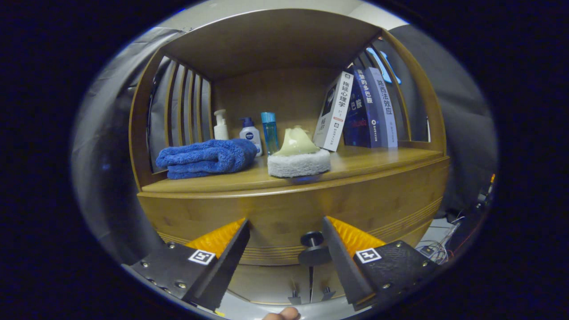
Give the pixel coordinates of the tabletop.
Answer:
[383,160]

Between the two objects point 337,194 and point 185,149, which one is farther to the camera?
point 185,149

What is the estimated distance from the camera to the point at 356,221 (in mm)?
137

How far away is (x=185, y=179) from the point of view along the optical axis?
19.7cm

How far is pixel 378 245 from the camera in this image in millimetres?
70

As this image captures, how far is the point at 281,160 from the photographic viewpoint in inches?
5.86

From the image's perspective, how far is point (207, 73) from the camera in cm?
37.7

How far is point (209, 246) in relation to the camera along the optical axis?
0.079m

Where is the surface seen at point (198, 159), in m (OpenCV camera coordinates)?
(-0.130, -0.002, 0.193)

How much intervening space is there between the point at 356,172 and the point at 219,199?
5.79 inches

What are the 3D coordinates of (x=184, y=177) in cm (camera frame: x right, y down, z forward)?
(-16.7, 3.2, 20.2)

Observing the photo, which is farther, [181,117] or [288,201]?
[181,117]

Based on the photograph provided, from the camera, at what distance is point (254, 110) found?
47.6 cm

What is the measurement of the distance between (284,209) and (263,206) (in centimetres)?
2.2

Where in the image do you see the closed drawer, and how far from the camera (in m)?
(293,213), 0.136 m

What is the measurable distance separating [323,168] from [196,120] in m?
0.397

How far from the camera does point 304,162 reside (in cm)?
14.2

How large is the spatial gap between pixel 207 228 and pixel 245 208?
0.069 m

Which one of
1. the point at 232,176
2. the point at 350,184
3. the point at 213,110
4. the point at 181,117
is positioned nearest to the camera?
the point at 350,184
